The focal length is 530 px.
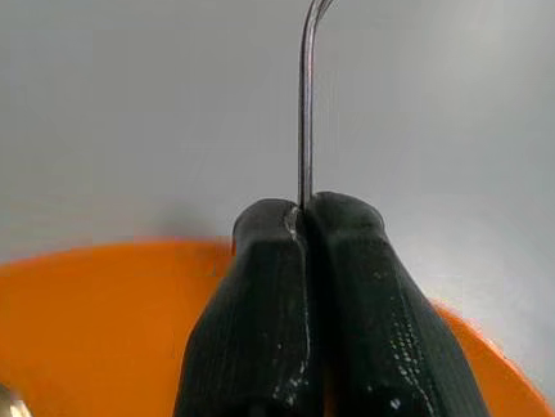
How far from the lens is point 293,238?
0.257 ft

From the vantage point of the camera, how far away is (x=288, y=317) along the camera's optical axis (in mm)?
66

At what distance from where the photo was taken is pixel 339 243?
0.076 m

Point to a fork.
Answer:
(306, 84)

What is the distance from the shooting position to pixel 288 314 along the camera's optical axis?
6.6 centimetres

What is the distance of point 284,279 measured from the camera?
0.228 feet

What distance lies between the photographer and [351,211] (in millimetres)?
86

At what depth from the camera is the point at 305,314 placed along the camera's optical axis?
0.067m

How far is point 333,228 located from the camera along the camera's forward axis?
80 millimetres

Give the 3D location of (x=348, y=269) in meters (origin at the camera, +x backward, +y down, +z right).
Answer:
(-0.072, 0.008, 0.010)

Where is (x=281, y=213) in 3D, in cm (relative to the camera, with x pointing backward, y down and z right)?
(-9.1, 0.1, 0.1)

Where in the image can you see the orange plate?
[103, 290]
